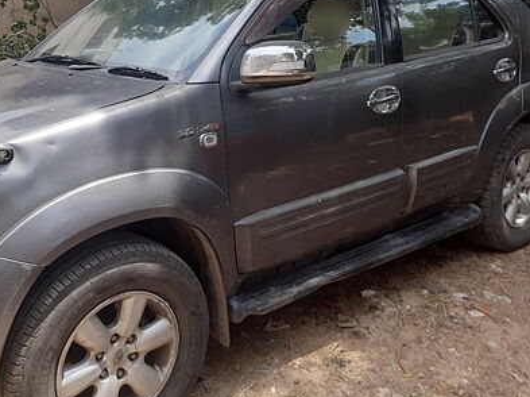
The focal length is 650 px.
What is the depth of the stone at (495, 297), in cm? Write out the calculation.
Edges: (483, 294), (511, 302)
Actual span: about 15.9 cm
Span in the image = sqrt((511 - 483)^2 + (302 - 294)^2) = 29 px
Distance from the camera = focal length * actual span / span in the image = 650 * 15.9 / 29 = 356.4 cm
